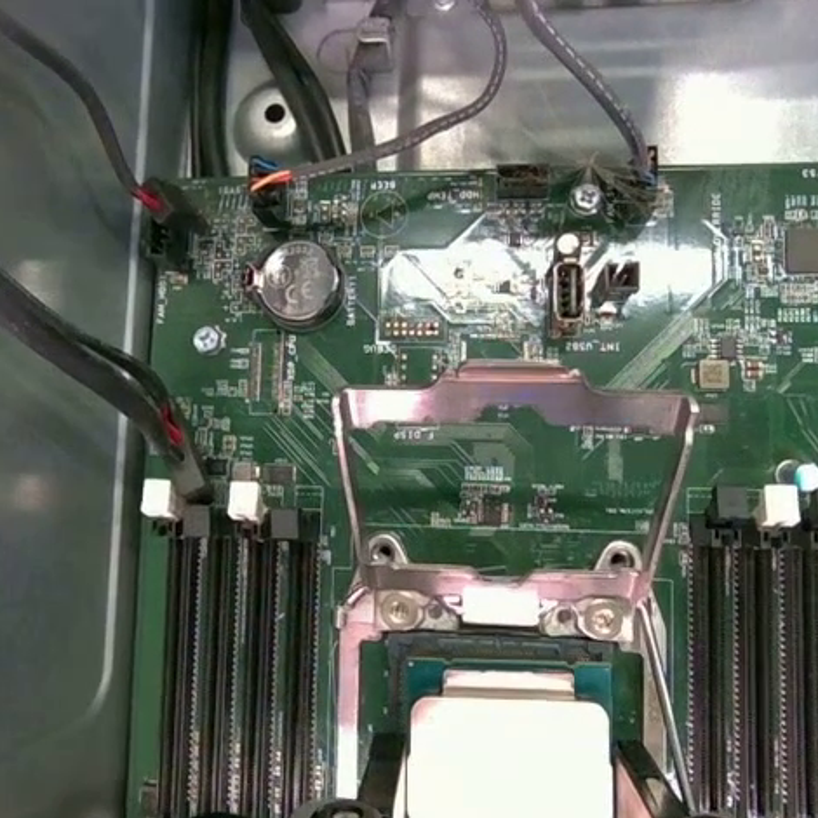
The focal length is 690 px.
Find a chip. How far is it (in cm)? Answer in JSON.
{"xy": [811, 244], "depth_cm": 16.4}
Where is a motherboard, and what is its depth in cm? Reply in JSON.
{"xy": [784, 300], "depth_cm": 16.5}
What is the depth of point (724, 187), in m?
0.164
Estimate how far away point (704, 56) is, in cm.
16.8
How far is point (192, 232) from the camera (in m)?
0.173
